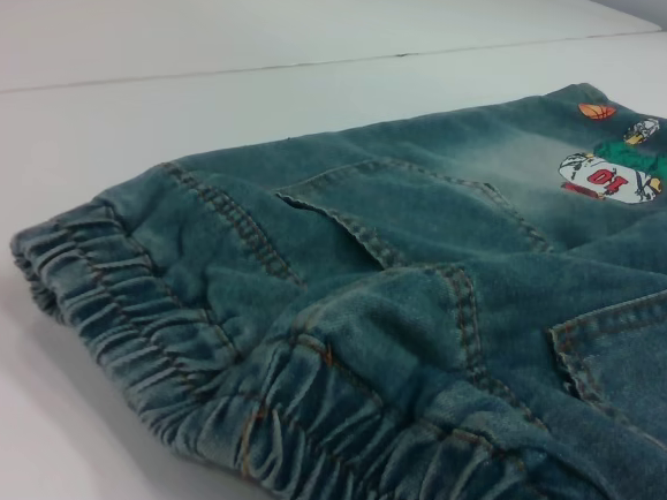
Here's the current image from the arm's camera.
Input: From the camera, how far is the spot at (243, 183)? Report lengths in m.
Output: 0.341m
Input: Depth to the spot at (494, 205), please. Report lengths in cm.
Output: 40.1cm
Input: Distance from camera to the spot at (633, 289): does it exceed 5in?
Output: yes
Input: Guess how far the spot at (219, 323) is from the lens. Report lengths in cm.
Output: 27.0cm
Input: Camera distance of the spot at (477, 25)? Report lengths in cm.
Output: 76.5cm
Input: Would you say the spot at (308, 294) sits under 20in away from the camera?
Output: yes
